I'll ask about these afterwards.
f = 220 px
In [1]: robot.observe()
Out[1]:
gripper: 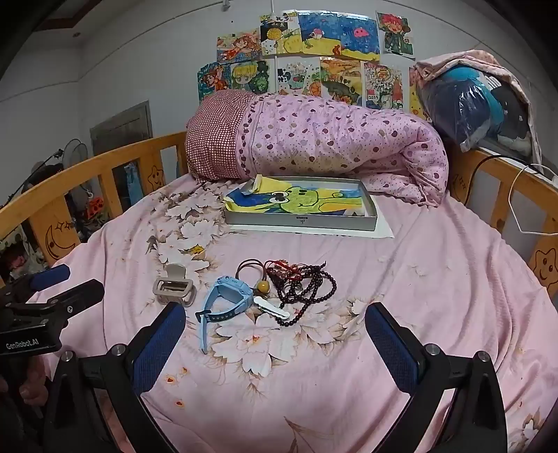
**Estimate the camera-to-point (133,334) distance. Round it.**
Its depth is about 22cm.

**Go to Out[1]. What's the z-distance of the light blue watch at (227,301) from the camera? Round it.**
Around 30cm.

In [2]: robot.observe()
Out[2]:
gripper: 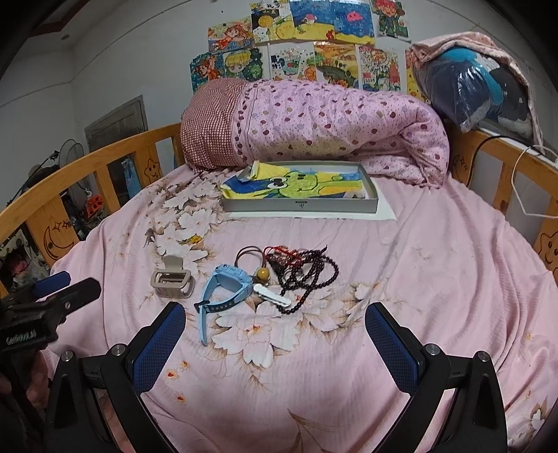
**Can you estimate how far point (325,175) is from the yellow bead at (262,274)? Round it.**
Somewhere around 42cm.

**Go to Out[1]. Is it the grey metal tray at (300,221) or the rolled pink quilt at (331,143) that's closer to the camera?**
It looks like the grey metal tray is nearer.

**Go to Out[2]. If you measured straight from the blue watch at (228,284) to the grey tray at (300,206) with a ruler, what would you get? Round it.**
Close to 24cm.

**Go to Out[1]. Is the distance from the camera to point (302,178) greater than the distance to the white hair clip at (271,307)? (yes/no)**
yes

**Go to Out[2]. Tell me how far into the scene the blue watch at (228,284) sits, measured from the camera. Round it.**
Roughly 28cm from the viewpoint.

